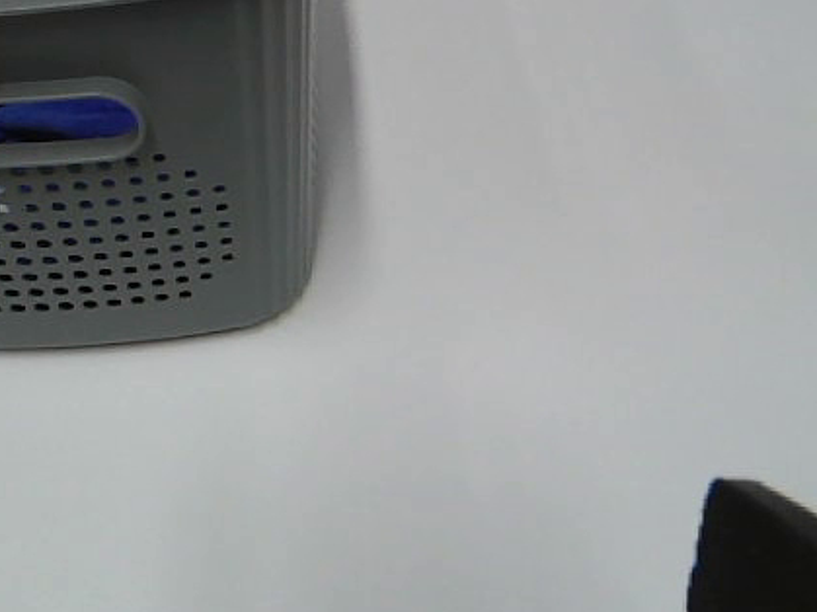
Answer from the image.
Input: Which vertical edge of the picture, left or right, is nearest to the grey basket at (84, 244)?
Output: left
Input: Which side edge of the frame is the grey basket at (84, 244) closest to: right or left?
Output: left
